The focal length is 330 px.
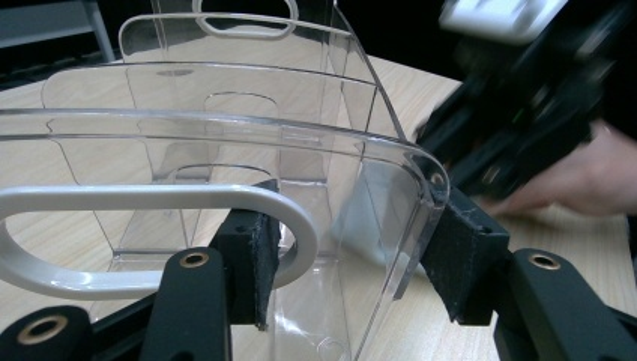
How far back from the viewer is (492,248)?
0.226 feet

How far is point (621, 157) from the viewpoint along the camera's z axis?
0.620 ft

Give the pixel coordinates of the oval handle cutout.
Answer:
(150, 226)

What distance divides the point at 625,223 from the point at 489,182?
0.205 m

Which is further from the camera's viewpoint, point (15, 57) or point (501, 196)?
point (15, 57)

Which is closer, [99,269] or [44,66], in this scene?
[99,269]

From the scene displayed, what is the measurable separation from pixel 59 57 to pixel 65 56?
3.3cm

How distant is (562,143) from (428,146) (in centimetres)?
6.6

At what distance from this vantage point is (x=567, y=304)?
5.6cm

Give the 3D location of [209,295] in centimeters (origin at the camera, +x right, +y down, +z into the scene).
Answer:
(-1.9, 2.0, 5.6)

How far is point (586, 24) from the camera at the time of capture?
15.0 centimetres

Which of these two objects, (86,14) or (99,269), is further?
(86,14)

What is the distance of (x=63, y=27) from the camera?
1641 mm

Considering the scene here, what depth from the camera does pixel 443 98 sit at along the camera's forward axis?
1.430 ft

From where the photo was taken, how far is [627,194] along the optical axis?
19.2cm

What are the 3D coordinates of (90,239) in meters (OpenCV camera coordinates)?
(-0.155, 0.040, 0.221)

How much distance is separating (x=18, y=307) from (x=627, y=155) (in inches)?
14.23

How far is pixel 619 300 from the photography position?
0.707ft
